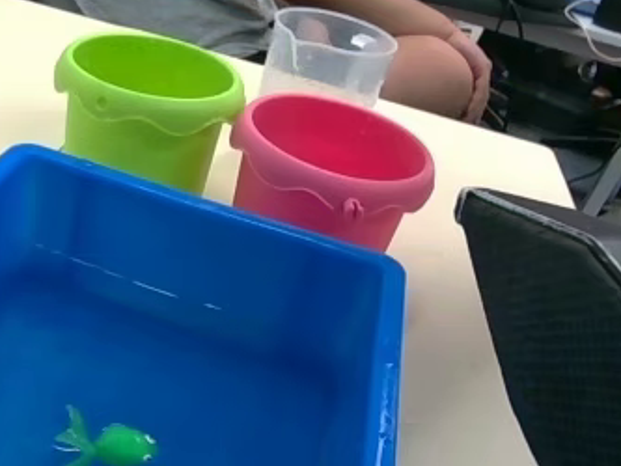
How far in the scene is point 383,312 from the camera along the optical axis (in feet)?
1.040

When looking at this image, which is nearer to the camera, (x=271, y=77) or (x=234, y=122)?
(x=234, y=122)

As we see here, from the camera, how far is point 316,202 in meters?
0.396

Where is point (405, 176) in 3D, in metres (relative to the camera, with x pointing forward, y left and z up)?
(0.471, -0.057, 0.036)

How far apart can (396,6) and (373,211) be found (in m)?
0.655

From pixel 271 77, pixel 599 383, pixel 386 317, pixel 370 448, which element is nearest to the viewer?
pixel 599 383

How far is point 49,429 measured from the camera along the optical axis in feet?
0.964

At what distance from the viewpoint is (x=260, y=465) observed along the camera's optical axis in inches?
12.28

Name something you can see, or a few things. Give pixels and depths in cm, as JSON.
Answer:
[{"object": "cup", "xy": [327, 56], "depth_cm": 54.5}]

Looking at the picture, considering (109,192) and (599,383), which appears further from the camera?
(109,192)

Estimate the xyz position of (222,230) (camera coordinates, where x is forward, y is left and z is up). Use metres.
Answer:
(0.351, 0.043, 0.001)

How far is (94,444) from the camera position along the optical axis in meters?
0.293

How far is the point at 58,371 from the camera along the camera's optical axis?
323 millimetres

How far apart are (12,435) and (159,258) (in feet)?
0.358

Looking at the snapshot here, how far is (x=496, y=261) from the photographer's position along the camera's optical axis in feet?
0.322

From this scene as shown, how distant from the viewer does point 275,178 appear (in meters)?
0.402

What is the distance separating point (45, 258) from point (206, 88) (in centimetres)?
19.2

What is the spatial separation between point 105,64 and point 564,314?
44.1 centimetres
